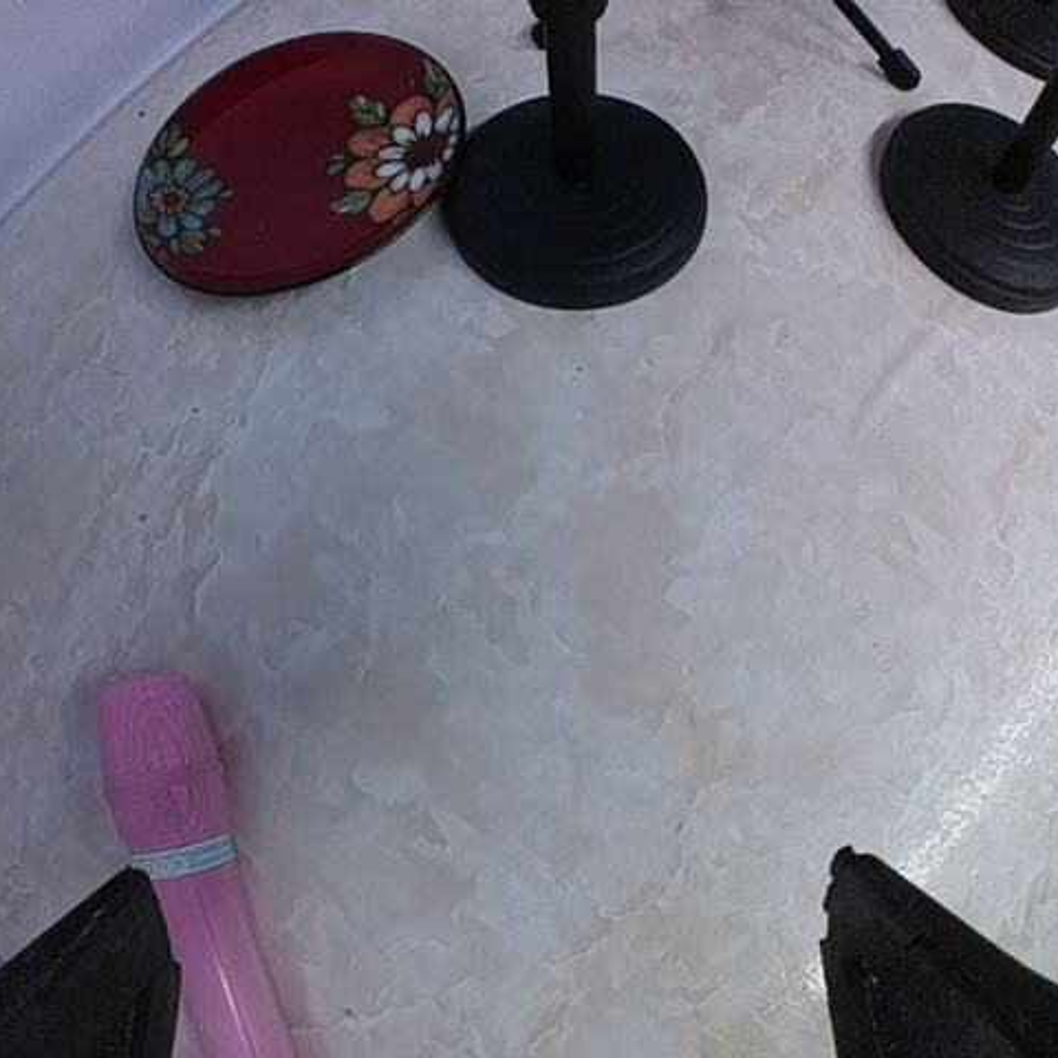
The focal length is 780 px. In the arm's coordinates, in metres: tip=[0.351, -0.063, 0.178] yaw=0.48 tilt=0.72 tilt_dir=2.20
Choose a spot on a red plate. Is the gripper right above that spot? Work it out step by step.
Red plate: pixel (311, 153)
Going straight down, the gripper lands at: (560, 800)
Offset right in the image ≈ -0.098 m
Offset up in the image ≈ 0.279 m
Image right, in the arm's axes = (cos(yaw), sin(yaw)) = (cos(0.48), sin(0.48)) = (0.887, 0.462)
Image up, in the arm's axes = (-sin(yaw), cos(yaw)) = (-0.462, 0.887)
Move = offset right · image right + offset up · image up = -0.098 · (0.887, 0.462) + 0.279 · (-0.462, 0.887) = (-0.216, 0.202) m
Goal = tip + move = (0.351, -0.063) + (-0.216, 0.202) = (0.135, 0.139) m
Distance to move = √((-0.216)² + 0.202²) = 0.296 m
Lined up (within 0.02 m)? 0.296 ≥ 0.02, so no
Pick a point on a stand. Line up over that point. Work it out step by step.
Stand: pixel (576, 199)
Going straight down, the gripper lands at: (560, 800)
Offset right in the image ≈ 0.020 m
Offset up in the image ≈ 0.226 m
Image right, in the arm's axes = (cos(yaw), sin(yaw)) = (cos(0.48), sin(0.48)) = (0.887, 0.462)
Image up, in the arm's axes = (-sin(yaw), cos(yaw)) = (-0.462, 0.887)
Move = offset right · image right + offset up · image up = 0.020 · (0.887, 0.462) + 0.226 · (-0.462, 0.887) = (-0.087, 0.210) m
Goal = tip + move = (0.351, -0.063) + (-0.087, 0.210) = (0.264, 0.147) m
Distance to move = √((-0.087)² + 0.210²) = 0.227 m
Already lined up (within 0.02 m)? 0.227 ≥ 0.02, so no
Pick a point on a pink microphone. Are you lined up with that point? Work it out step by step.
Pink microphone: pixel (164, 783)
Going straight down, the gripper lands at: (560, 800)
Offset right in the image ≈ -0.129 m
Offset up in the image ≈ 0.006 m
Image right, in the arm's axes = (cos(yaw), sin(yaw)) = (cos(0.48), sin(0.48)) = (0.887, 0.462)
Image up, in the arm's axes = (-sin(yaw), cos(yaw)) = (-0.462, 0.887)
Move = offset right · image right + offset up · image up = -0.129 · (0.887, 0.462) + 0.006 · (-0.462, 0.887) = (-0.117, -0.054) m
Goal = tip + move = (0.351, -0.063) + (-0.117, -0.054) = (0.234, -0.117) m
Distance to move = √((-0.117)² + (-0.054)²) = 0.129 m
Lined up (within 0.02 m)? 0.129 ≥ 0.02, so no
